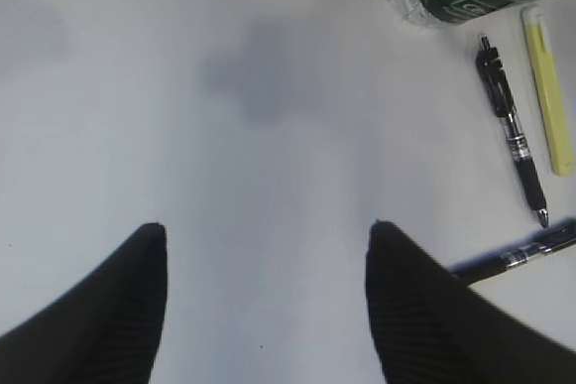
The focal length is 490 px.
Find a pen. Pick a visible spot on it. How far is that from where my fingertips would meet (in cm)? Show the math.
Where the fingertips would meet: at (268, 258), depth ≈ 12.0 cm
Pen: at (489, 64), depth ≈ 34.2 cm
Ahead = object depth − fingertip depth = 34.2 − 12.0 = 22.2 cm
Right of the fingertips ≈ 15.8 cm
Down from the fingertips ≈ -7.8 cm
Distance = √(ahead² + right² + down²) = √(22.2² + 15.8² + (-7.8)²) = 28.3 cm
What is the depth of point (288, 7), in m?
0.308
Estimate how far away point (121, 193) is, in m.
0.279
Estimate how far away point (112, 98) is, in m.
0.277
